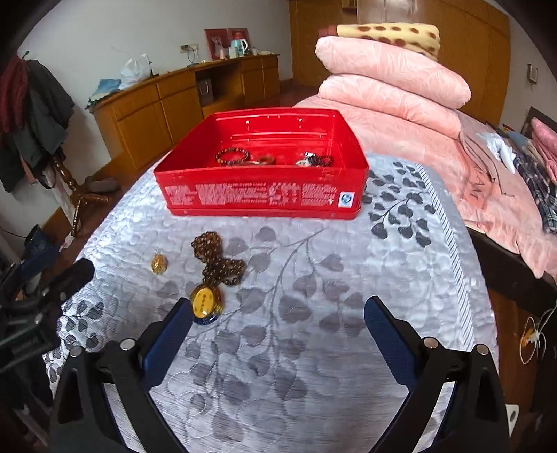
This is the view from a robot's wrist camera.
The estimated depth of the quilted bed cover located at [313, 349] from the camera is 15.2cm.
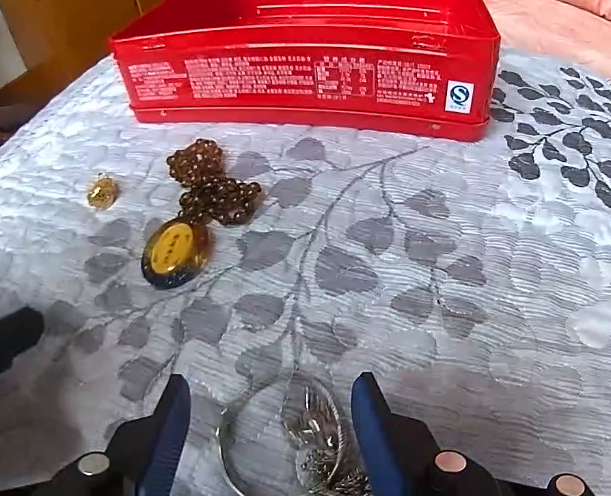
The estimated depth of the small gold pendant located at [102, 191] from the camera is 22.3cm.
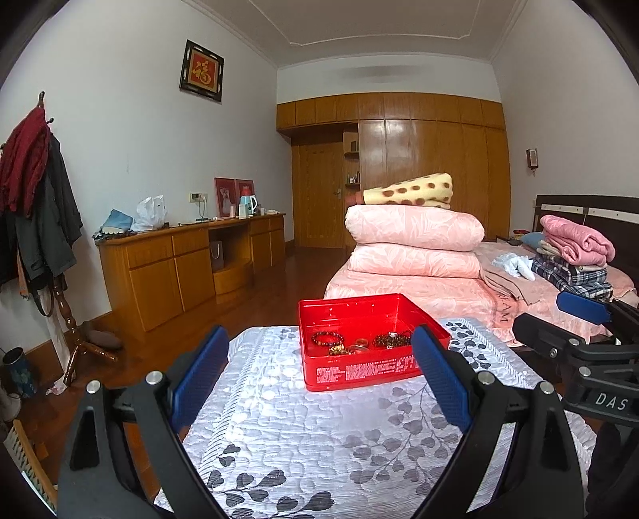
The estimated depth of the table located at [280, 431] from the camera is 26.3cm.
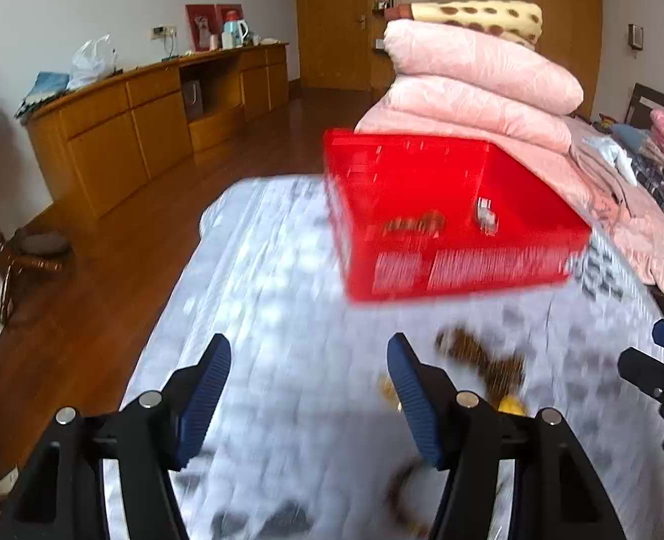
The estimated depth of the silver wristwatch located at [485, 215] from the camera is 32.8cm.
